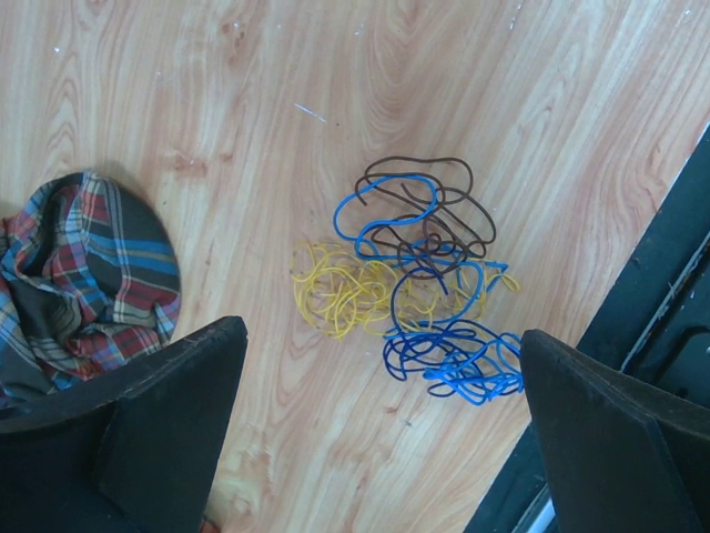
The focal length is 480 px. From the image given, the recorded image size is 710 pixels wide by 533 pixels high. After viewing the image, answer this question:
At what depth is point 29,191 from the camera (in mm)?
375

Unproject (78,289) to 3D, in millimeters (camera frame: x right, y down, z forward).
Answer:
(-196, 16, 350)

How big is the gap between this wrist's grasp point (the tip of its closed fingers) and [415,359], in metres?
0.178

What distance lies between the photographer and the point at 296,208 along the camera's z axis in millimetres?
320

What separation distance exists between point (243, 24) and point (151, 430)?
0.894ft

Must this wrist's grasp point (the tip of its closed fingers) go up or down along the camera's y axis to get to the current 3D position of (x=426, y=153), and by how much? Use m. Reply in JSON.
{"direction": "up", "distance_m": 0.088}

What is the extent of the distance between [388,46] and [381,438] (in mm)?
264

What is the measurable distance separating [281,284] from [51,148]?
0.644 feet

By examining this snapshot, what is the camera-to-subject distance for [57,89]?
34.4 cm

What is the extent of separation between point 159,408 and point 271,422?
0.964ft

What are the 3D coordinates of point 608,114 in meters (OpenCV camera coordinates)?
(0.140, -0.083, 0.255)

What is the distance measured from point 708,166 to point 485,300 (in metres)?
0.147

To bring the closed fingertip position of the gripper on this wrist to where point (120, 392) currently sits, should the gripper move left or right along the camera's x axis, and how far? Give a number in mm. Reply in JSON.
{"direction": "left", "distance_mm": 50}

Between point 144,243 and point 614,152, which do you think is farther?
point 144,243

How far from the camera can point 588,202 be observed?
0.885ft

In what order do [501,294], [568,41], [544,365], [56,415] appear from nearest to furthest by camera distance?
[56,415] < [544,365] < [568,41] < [501,294]

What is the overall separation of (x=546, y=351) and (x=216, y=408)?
0.287 feet

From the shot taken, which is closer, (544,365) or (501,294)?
(544,365)

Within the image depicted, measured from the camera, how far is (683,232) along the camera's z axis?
0.891 ft

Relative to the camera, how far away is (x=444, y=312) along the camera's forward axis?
31.1cm

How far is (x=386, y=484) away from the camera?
1.185 ft

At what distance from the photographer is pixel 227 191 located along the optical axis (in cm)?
33.0

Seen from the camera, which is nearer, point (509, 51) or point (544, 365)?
point (544, 365)

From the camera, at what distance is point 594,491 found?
9.2 centimetres

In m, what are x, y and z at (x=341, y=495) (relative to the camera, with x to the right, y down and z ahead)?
(-0.011, 0.181, 0.375)

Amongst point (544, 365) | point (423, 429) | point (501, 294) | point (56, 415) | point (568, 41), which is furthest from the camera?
point (423, 429)

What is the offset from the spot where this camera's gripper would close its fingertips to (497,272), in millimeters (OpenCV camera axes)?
(81, -16, 146)
